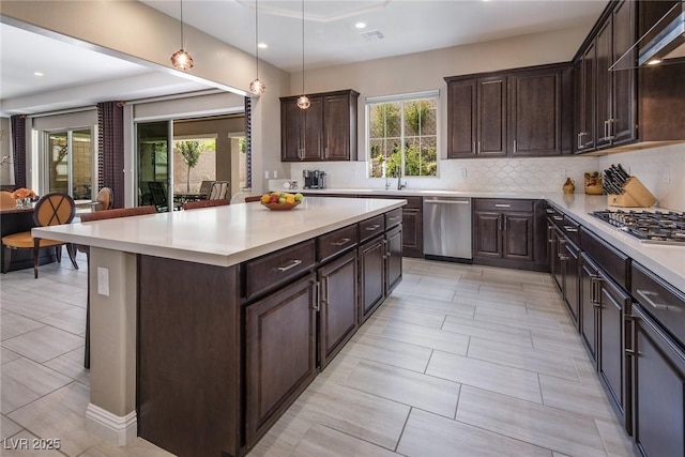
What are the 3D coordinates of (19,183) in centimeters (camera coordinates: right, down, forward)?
(-836, -117, 968)

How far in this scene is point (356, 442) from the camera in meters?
1.65

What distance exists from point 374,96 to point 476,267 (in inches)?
121

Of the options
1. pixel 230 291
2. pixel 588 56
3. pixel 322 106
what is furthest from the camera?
pixel 322 106

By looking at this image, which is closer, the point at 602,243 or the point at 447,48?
the point at 602,243

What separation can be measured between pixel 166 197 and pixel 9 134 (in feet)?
17.1

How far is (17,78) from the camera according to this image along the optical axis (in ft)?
23.0

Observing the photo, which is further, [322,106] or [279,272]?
[322,106]

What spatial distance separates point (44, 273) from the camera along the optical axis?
4625 mm

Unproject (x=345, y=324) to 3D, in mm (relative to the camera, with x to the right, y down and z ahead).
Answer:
(18, 631, 2447)

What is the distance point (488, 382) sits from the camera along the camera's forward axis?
2.13 metres

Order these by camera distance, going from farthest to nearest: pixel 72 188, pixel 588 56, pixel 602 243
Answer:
pixel 72 188, pixel 588 56, pixel 602 243

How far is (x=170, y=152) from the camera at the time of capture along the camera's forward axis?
7945 mm

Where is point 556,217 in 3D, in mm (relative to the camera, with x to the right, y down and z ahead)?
(2017, -101, 3527)

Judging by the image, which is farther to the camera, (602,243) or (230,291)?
(602,243)

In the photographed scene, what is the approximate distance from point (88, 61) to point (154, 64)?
284 centimetres

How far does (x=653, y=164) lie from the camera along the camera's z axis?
3064 mm

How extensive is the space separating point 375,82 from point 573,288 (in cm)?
433

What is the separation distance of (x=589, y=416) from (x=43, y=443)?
2.54 meters

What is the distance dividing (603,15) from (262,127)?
4.42m

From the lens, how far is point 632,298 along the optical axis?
1499mm

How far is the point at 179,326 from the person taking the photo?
1530 millimetres

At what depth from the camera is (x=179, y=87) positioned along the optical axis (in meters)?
6.75
